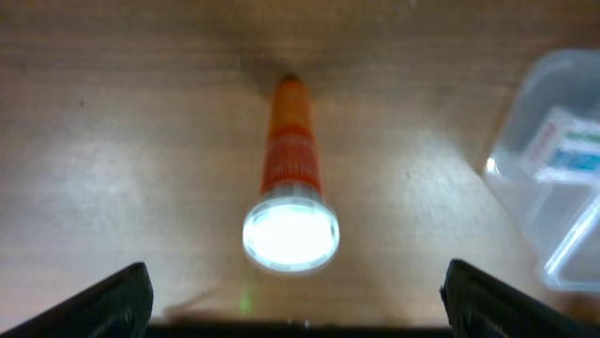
- Taking the orange tube as the fixed target, in which direction, right or left, must the container at pixel (x=542, y=167) travel within the frame?
- Left.
- The container at pixel (x=542, y=167) is staying where it is; to get the orange tube there, must it go farther from the camera or closer to it?
- Farther.
- Retreating from the orange tube: gripper down or up in the image?
- Down.
